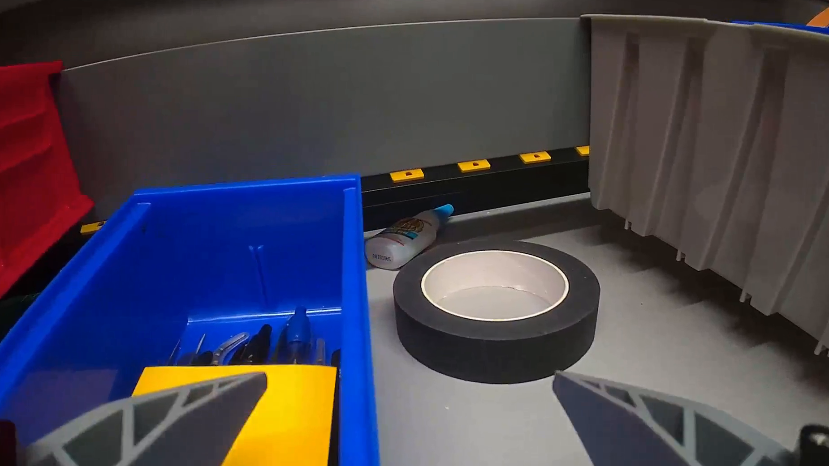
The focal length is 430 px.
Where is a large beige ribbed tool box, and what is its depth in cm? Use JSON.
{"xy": [805, 164], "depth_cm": 14.9}
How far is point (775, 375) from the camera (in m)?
0.18
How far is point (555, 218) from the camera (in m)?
0.38
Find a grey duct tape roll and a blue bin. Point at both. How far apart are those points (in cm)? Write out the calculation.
Grey duct tape roll: pixel (494, 309), depth ≈ 22.5 cm
Blue bin: pixel (215, 260), depth ≈ 20.6 cm
Gap across the image ≈ 14.1 cm
Depth gap = 22.5 − 20.6 = 1.9 cm
Distance = √(gap across the image² + depth gap²) = √(14.1² + 1.9²) = 14.2 cm
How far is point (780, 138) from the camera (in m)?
0.16
